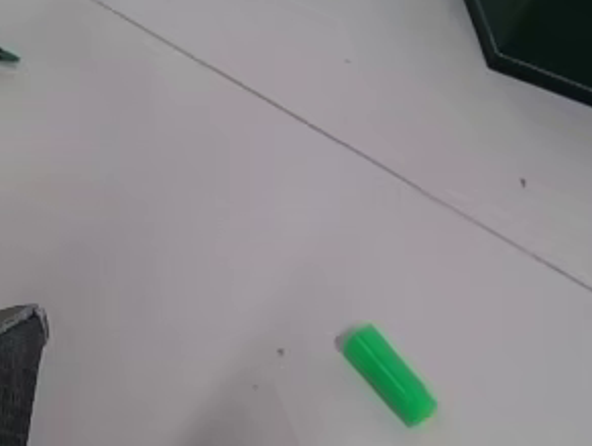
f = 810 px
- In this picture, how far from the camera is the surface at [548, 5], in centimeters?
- 44.9cm, roughly.
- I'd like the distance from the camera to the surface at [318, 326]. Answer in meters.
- Approximately 0.255m.
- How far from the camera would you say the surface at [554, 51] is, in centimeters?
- Looks like 47.0cm.
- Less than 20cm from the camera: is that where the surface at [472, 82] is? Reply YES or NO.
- NO.
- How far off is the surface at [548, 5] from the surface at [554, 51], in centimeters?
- The distance is about 3.1cm.
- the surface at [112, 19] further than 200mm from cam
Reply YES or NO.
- YES.
